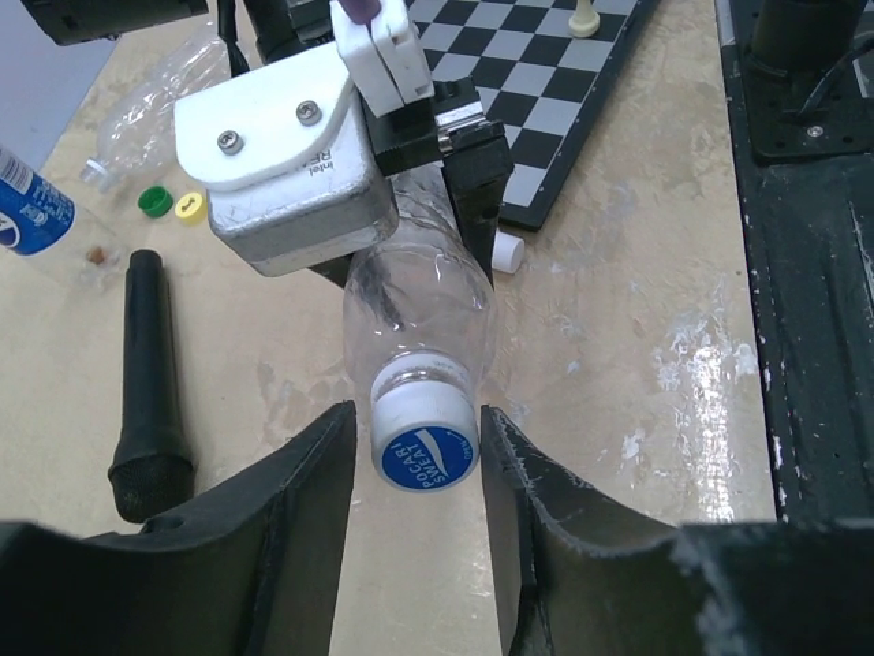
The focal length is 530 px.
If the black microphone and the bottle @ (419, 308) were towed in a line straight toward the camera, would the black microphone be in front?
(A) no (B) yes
(A)
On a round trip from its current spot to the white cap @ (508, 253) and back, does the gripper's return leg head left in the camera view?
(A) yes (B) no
(A)
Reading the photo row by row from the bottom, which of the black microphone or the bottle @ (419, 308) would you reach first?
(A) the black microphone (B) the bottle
(A)
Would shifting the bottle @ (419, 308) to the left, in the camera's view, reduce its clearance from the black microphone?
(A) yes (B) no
(A)
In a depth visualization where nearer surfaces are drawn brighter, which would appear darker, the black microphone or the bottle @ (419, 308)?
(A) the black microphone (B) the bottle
(A)
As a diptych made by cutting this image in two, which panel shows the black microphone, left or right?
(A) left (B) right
(A)
